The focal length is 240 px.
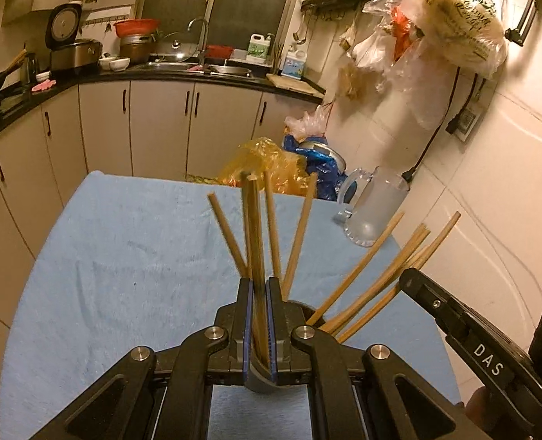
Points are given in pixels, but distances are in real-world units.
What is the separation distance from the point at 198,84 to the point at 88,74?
70.3 cm

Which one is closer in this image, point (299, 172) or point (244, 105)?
point (299, 172)

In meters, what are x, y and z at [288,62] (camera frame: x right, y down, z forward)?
(0.132, -1.076, 1.397)

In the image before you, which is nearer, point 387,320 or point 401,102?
point 387,320

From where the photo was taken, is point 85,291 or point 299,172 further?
point 299,172

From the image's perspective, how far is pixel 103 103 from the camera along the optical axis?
1001mm

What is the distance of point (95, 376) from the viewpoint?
17.2 centimetres

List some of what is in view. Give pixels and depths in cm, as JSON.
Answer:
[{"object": "blue cloth", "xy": [124, 259], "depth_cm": 30.1}, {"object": "grey holder", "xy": [261, 381], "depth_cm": 19.2}]

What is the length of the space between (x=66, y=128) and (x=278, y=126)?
1.227 m

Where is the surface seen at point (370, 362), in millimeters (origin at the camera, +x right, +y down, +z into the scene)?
(33, 46, 63)

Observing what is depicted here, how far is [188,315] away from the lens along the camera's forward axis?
0.904 ft

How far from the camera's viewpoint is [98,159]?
1231 millimetres

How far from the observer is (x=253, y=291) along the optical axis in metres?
0.121

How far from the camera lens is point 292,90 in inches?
46.28

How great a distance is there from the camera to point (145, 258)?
315 millimetres

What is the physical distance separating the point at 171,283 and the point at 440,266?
0.605 m

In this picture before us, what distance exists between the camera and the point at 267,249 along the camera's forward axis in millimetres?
399

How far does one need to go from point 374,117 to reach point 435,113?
345mm
